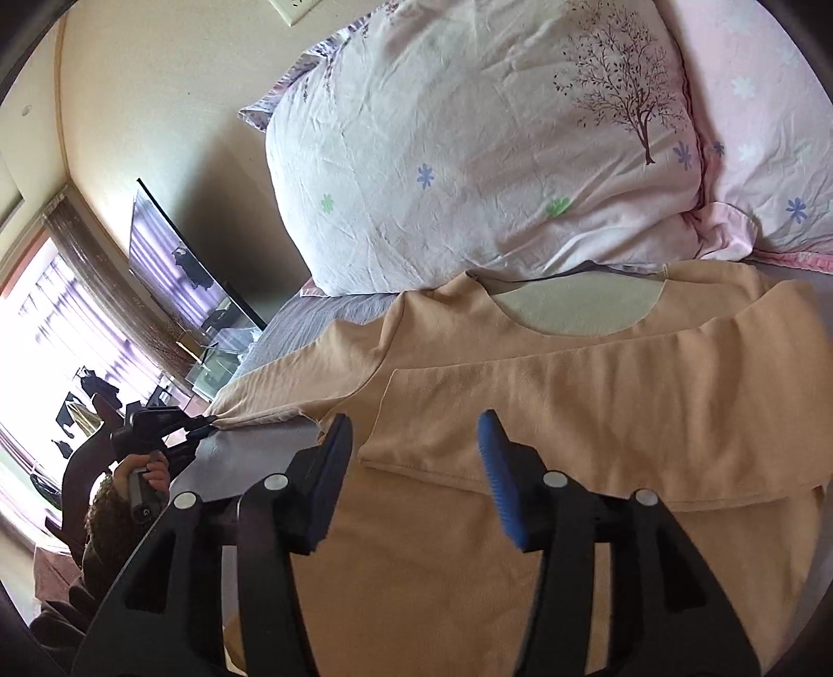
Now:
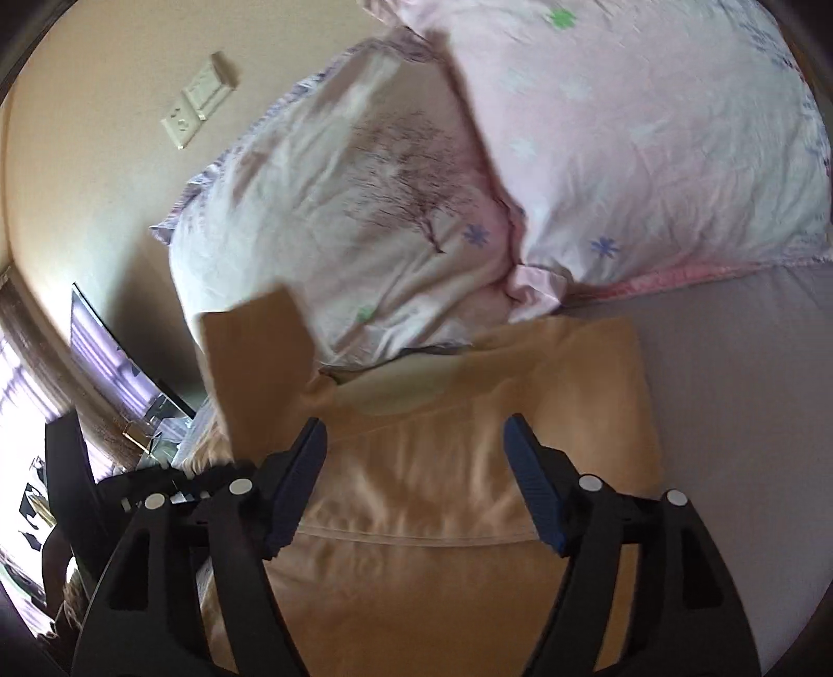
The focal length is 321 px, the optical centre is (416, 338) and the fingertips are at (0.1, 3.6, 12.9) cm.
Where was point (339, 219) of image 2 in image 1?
[545, 91]
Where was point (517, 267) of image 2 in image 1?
[714, 204]
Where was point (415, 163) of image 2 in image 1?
[637, 58]
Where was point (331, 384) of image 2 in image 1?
[480, 291]
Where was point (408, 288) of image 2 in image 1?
[611, 191]
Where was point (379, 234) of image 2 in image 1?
[589, 121]
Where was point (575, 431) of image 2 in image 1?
[787, 390]
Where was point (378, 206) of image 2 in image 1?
[596, 89]
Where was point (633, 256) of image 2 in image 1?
[812, 229]
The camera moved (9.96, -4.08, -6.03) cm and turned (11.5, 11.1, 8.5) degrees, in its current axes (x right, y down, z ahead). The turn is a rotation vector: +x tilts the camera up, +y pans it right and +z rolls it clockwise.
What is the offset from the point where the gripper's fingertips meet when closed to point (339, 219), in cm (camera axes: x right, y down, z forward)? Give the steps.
Same point in image 1: (545, 91)
Lens distortion: too large to triangulate
Depth ≈ 26.9 cm
Right of the camera ≈ -7.0 cm
Down from the camera ≈ -10.7 cm
From the fingertips = (right, down, depth) − fingertips = (-7.0, -10.7, 26.9) − (0.1, 3.6, 12.9) = (-7.1, -14.3, 14.0) cm
Would closing now pinch that exact spot? no
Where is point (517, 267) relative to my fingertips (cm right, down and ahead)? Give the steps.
Same point in image 1: (714, 204)
Lens distortion: too large to triangulate
Depth ≈ 29.2 cm
Right of the camera ≈ 9.7 cm
Down from the camera ≈ -6.8 cm
From the fingertips = (right, down, depth) − fingertips = (9.7, -6.8, 29.2) − (0.1, 3.6, 12.9) = (9.6, -10.4, 16.3) cm
Would closing now pinch that exact spot? no
